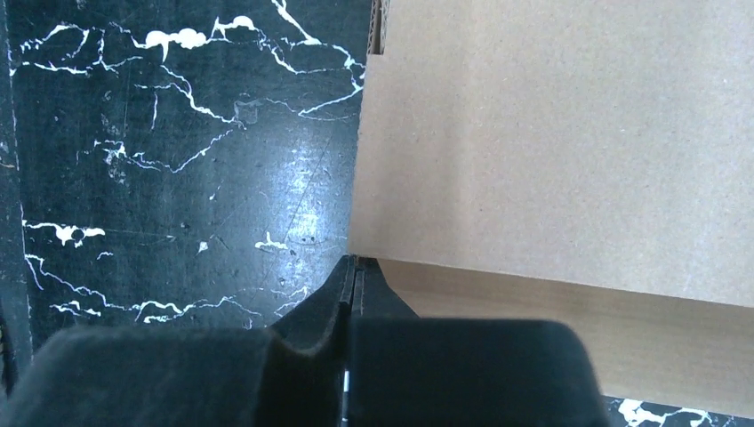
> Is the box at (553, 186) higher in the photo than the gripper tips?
yes
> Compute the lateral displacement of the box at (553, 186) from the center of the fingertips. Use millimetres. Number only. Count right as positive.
59
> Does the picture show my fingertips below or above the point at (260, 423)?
above
